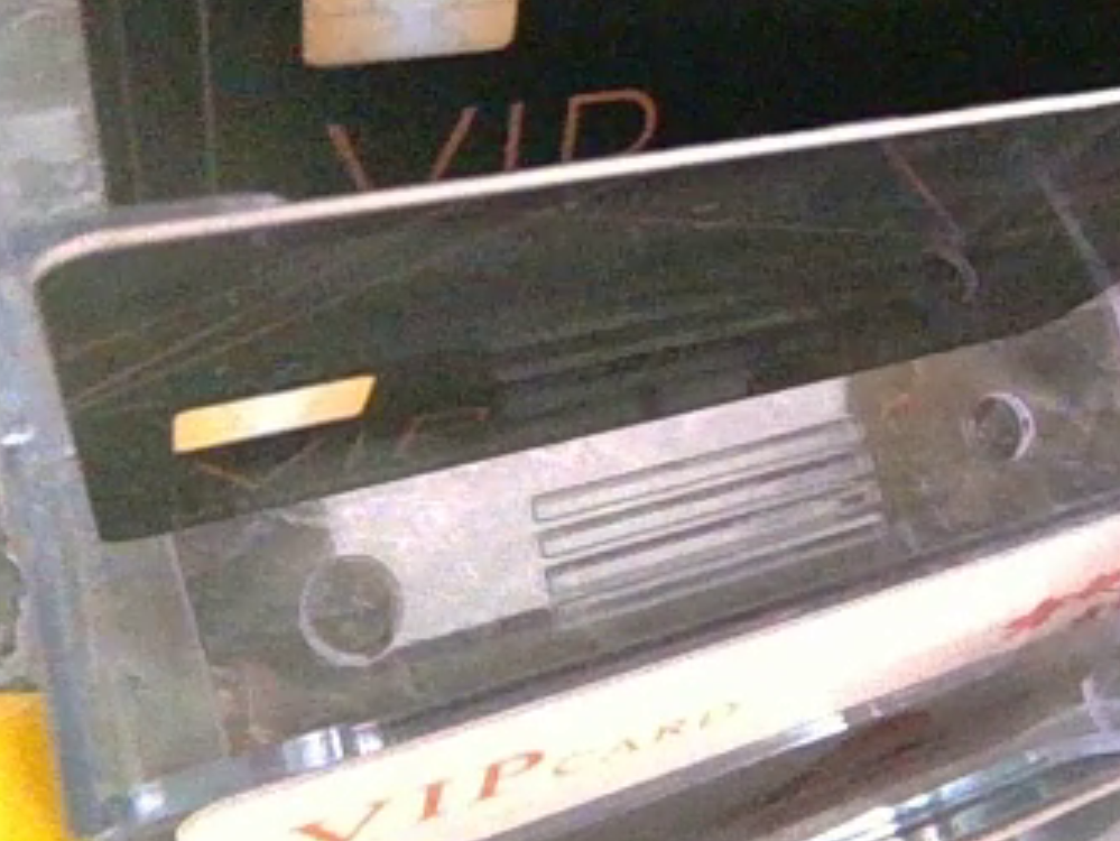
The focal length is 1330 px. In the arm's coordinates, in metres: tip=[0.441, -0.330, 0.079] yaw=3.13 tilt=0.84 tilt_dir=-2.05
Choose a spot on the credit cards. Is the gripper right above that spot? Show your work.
Credit cards: pixel (667, 745)
Where the gripper would land: (728, 724)
Gap right in the picture ≈ -0.002 m
Gap up in the picture ≈ -0.002 m
Picture right, in the arm's axes = (cos(yaw), sin(yaw)) = (cos(3.13), sin(3.13)) = (-1.000, 0.012)
Picture up, in the arm's axes = (-sin(yaw), cos(yaw)) = (-0.012, -1.000)
Move = gap right × picture right + gap up × picture up = -0.002 × (-1.000, 0.012) + (-0.002) × (-0.012, -1.000) = (0.002, 0.002) m
New position = tip + move = (0.441, -0.330) + (0.002, 0.002) = (0.443, -0.328) m
Length of the move = √(0.002² + 0.002²) = 0.003 m
Lined up (within 0.02 m)? 0.003 < 0.02, so yes
